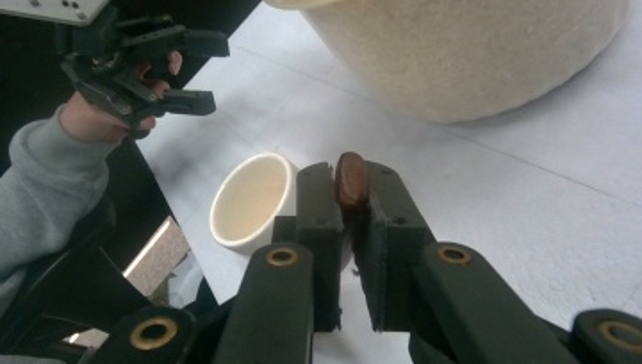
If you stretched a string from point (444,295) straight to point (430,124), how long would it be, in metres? Approximately 0.224 metres.
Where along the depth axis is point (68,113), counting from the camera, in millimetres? Depth: 369 millimetres.
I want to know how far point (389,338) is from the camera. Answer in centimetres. 21.2 centimetres.
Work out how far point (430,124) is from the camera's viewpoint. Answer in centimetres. 27.1 centimetres, roughly.
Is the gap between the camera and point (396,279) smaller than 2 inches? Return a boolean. False
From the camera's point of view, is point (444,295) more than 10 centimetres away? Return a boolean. False
